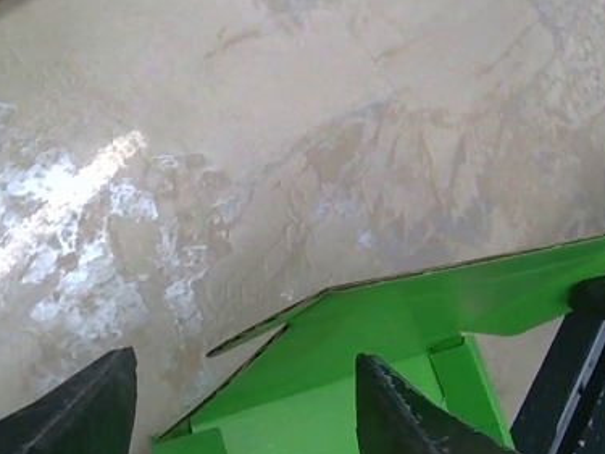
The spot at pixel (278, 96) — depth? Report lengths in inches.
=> 12.0 inches, roughly.
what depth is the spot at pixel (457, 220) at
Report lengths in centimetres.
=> Looks like 33.9 centimetres.
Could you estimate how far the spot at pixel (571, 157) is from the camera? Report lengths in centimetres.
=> Estimated at 39.9 centimetres.
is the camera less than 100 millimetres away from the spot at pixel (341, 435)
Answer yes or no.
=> No
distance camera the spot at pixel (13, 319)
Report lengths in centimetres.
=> The depth is 22.3 centimetres.
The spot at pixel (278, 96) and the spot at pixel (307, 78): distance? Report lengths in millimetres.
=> About 21 millimetres.
